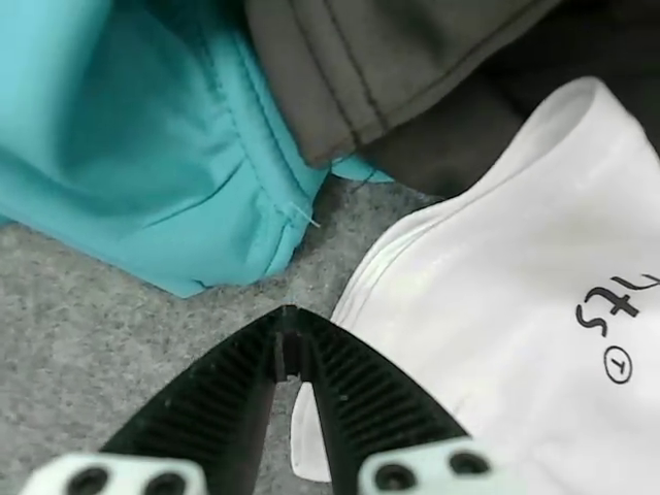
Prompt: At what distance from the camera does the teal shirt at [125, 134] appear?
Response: 10.7 centimetres

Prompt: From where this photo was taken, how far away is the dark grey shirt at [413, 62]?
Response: 8.5 centimetres

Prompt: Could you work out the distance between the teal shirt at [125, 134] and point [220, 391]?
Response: 6.1 centimetres

